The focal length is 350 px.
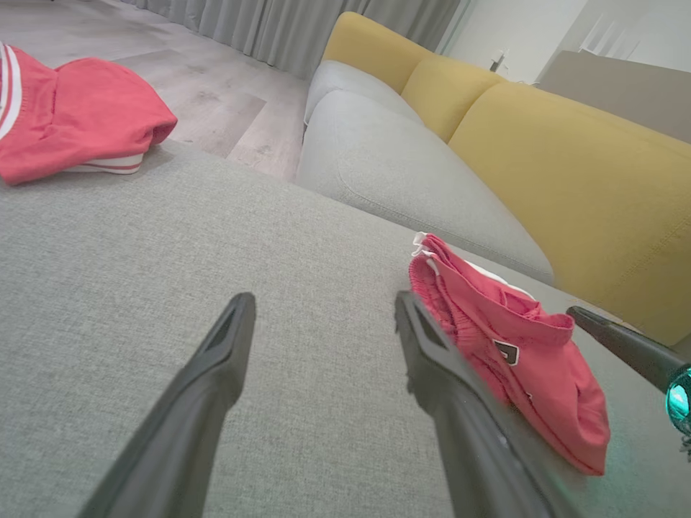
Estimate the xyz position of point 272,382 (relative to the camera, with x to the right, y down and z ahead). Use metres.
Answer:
(-0.043, 0.073, 0.202)

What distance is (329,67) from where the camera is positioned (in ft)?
7.202

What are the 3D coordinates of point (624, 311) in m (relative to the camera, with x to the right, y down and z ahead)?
(0.580, 0.109, 0.744)

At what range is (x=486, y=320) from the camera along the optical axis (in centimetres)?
25.4

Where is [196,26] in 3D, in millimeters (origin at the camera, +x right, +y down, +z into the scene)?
(-1357, -2136, 3169)

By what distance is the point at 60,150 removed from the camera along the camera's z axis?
0.824ft

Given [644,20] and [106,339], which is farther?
[644,20]

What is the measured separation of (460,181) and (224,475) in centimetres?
90.7

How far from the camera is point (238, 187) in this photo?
371mm

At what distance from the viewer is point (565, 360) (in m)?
0.244

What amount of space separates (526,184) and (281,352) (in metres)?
1.057

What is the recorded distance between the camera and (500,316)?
0.801 feet

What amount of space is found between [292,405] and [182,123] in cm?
151.0

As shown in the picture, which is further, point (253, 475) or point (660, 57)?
point (660, 57)

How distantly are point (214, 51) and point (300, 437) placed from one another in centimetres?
335.1

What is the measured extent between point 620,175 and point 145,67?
6.751 ft

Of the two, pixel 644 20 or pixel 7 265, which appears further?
pixel 644 20

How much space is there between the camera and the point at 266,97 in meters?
2.310

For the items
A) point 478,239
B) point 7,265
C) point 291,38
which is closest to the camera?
point 7,265

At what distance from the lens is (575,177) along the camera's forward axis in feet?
2.972

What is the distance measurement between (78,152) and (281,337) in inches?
8.38

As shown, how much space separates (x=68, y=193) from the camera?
0.249m

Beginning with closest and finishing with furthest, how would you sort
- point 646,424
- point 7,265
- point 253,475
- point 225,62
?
point 253,475, point 7,265, point 646,424, point 225,62
